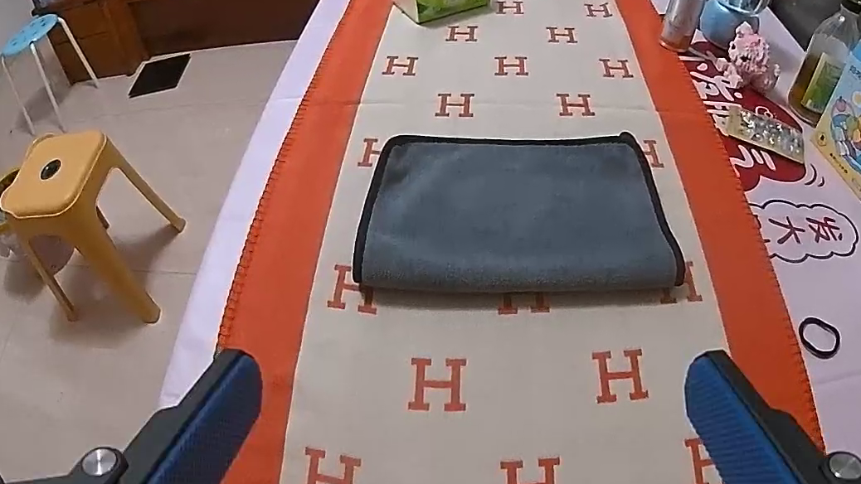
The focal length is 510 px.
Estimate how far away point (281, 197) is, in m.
0.516
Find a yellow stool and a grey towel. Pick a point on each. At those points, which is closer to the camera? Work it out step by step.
Yellow stool: at (63, 175), depth ~ 96.1 cm
Grey towel: at (459, 215), depth ~ 48.3 cm
Comparison: 48.3 < 96.1
Answer: grey towel
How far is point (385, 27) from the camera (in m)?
0.738
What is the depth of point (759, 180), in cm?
54.2
